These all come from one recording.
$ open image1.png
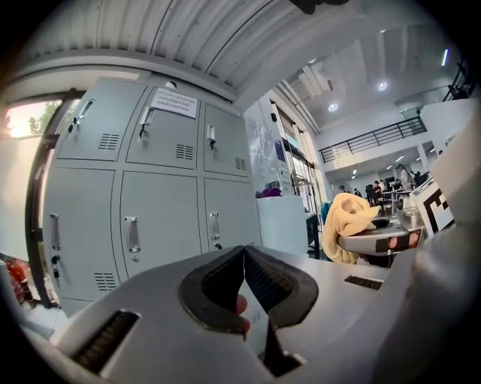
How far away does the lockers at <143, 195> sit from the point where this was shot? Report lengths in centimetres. 29.2 cm.
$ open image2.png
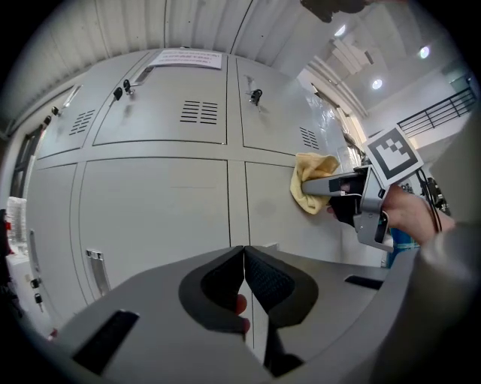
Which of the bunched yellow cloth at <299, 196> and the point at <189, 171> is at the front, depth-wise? The point at <189, 171>.
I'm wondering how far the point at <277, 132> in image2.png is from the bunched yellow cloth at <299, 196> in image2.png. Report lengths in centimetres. 15.2 cm.
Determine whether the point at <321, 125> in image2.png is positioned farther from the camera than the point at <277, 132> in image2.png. Yep.
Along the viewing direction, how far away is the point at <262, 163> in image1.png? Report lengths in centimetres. 82.1 cm.
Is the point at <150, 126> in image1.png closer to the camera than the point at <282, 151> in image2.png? Nope.
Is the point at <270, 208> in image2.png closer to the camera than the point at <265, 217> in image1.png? Yep.
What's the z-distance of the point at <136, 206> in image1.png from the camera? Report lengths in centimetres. 27.3 cm.
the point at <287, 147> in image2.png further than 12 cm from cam Yep.
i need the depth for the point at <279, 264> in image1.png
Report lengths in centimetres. 7.1 cm.
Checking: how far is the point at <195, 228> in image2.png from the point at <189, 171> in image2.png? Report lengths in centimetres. 8.3 cm.
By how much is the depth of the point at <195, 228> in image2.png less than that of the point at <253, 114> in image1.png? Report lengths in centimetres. 152.6 cm.
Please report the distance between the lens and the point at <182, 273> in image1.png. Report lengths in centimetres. 5.8 cm.
